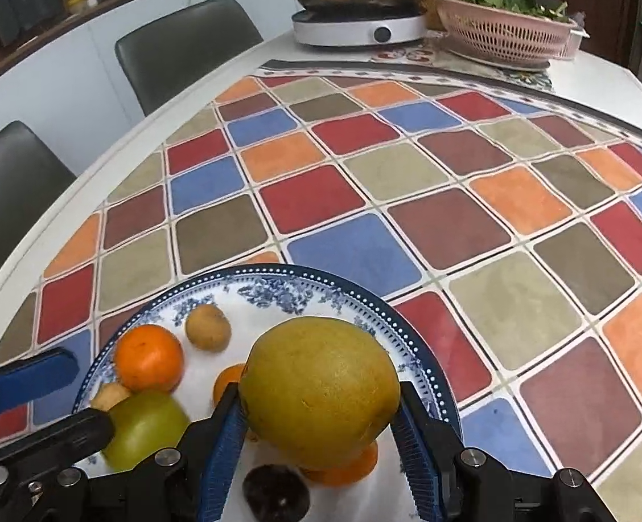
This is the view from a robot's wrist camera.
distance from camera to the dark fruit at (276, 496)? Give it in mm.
Around 119 millimetres.
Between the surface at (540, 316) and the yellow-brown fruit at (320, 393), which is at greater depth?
The surface at (540, 316).
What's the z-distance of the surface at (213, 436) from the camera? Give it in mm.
Around 81 millimetres.
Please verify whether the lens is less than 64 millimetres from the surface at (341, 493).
No.
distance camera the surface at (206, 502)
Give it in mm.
Around 62 millimetres.
